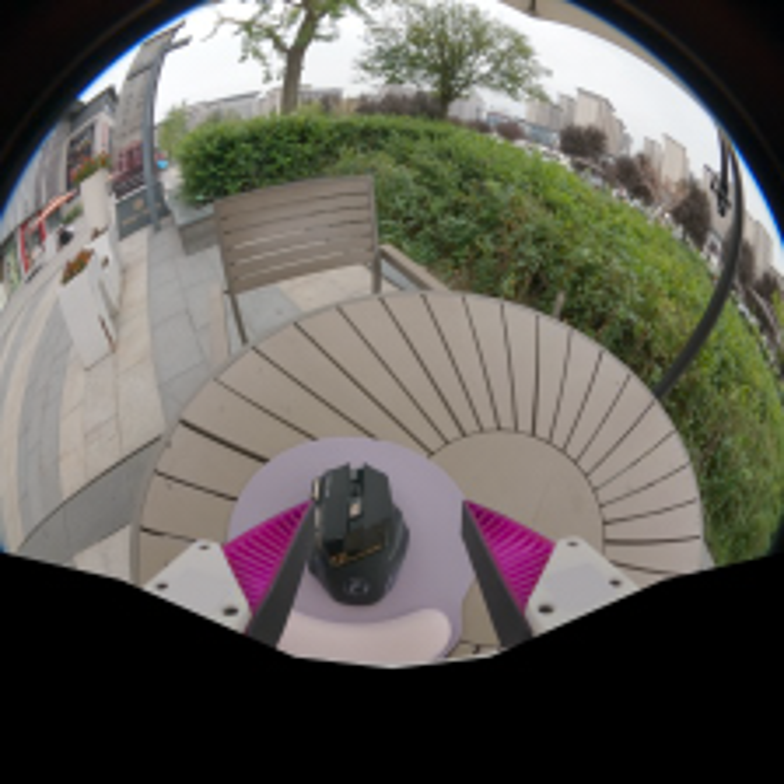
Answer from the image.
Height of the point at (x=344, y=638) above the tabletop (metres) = 0.021
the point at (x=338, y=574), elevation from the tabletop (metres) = 0.039
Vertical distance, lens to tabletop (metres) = 0.286
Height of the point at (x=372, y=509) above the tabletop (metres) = 0.048
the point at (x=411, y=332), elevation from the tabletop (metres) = 0.000
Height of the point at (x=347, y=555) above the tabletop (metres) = 0.047
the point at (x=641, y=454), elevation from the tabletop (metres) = 0.000
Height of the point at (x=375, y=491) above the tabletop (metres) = 0.043
